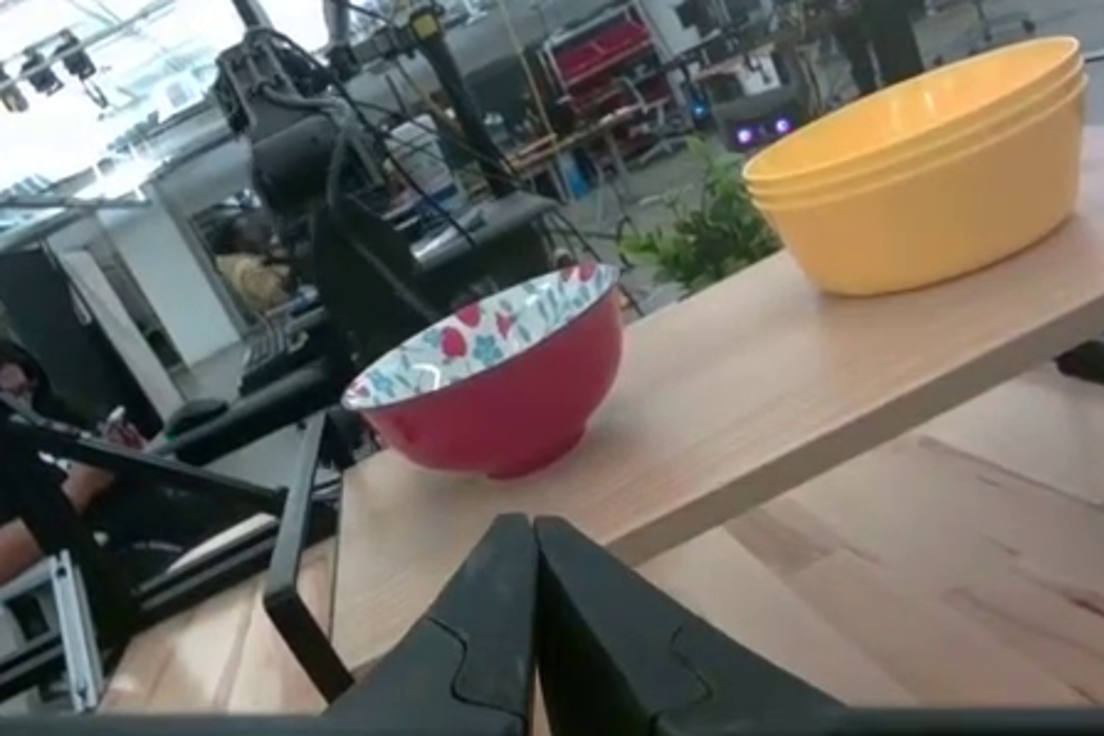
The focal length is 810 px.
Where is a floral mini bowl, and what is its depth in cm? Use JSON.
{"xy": [480, 398], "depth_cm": 27.3}
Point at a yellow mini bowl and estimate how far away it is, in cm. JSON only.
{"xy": [902, 161], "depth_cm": 27.4}
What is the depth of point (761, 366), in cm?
30.8
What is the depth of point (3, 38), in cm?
341.7
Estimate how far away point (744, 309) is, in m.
0.369
